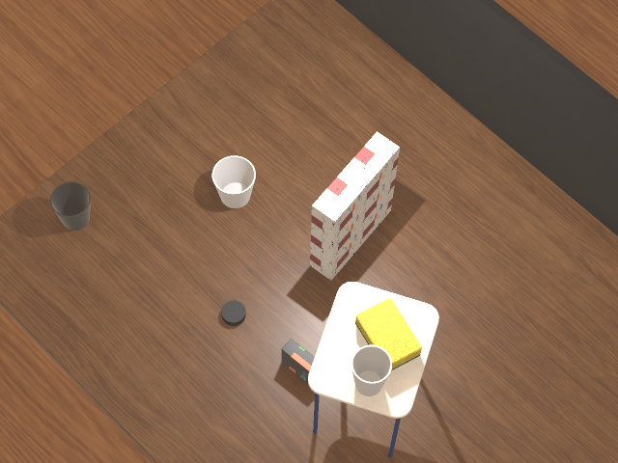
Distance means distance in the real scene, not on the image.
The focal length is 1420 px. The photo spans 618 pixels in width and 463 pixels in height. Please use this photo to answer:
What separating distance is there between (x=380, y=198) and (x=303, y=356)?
34.9 cm

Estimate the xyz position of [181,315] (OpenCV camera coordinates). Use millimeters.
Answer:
(-252, 167, 2801)

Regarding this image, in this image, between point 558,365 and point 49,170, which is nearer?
point 558,365

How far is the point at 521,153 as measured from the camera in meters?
2.963

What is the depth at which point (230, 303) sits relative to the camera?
9.167 ft

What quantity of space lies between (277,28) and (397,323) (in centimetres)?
91.3

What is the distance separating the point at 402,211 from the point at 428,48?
35.1 cm

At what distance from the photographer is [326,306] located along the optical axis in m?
2.814

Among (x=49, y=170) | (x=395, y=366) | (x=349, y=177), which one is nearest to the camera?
(x=395, y=366)

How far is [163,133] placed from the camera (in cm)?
298.3

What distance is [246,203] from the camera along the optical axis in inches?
114.46

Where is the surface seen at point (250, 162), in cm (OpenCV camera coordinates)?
(-11.7, -13.9, 285.4)

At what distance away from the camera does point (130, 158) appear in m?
2.956

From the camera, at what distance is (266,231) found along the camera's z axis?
2886mm

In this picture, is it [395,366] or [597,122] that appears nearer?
[395,366]

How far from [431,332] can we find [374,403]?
6.58 inches

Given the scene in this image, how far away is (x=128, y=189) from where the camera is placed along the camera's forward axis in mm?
2924
